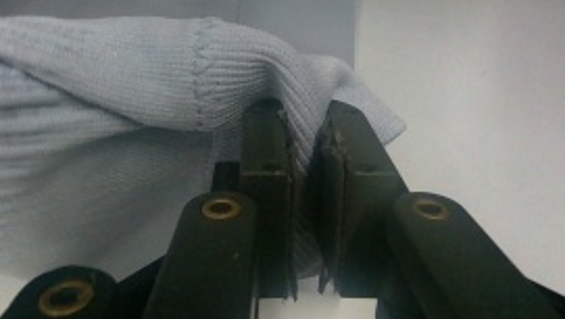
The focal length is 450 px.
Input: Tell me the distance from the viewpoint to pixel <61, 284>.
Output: 6.1 centimetres.
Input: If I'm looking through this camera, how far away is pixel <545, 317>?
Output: 5.5 centimetres.
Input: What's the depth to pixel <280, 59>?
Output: 9.9 centimetres.
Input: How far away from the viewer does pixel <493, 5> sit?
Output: 21.7 centimetres.
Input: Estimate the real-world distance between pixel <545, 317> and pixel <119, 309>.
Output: 5.3 centimetres.
